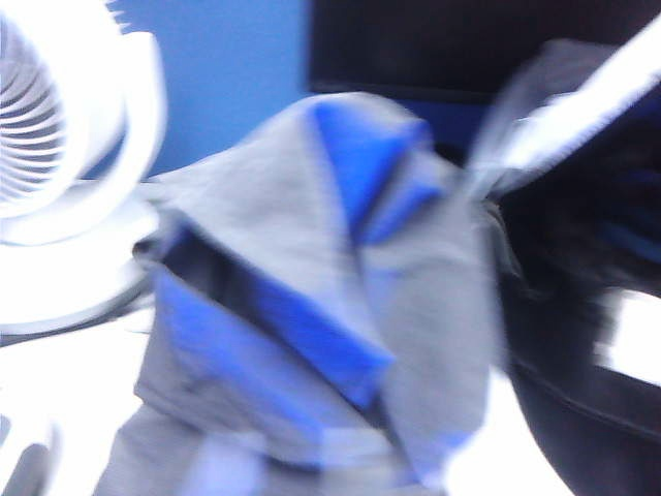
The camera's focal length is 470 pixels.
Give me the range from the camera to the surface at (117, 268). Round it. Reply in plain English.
From the viewpoint of this photo, the surface at (117, 268) is 42 centimeters away.
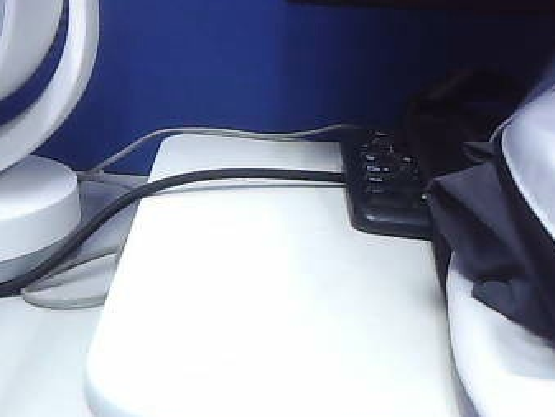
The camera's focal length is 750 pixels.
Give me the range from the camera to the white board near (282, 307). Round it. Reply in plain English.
From the viewpoint of this photo, the white board near (282, 307) is 39 centimeters away.
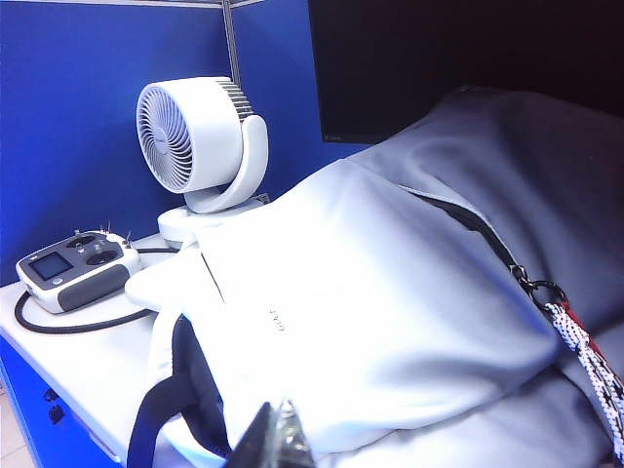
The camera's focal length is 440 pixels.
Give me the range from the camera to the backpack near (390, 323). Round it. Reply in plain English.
From the viewpoint of this photo, the backpack near (390, 323) is 30 centimeters away.
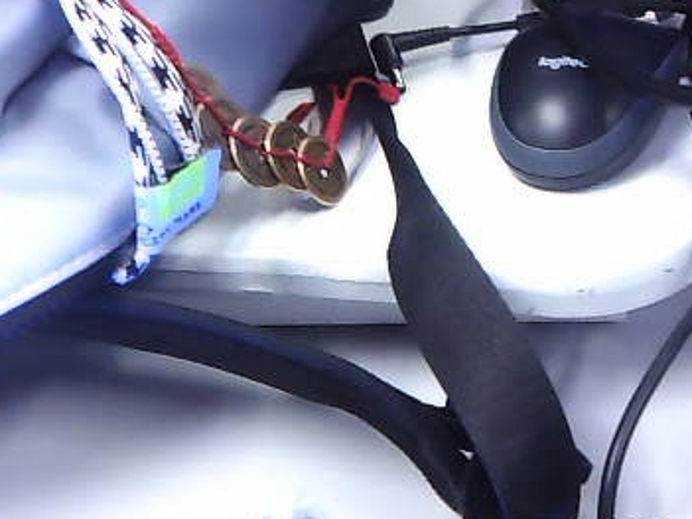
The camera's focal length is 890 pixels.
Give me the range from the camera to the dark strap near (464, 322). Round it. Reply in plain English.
From the viewpoint of this photo, the dark strap near (464, 322) is 24 centimeters away.
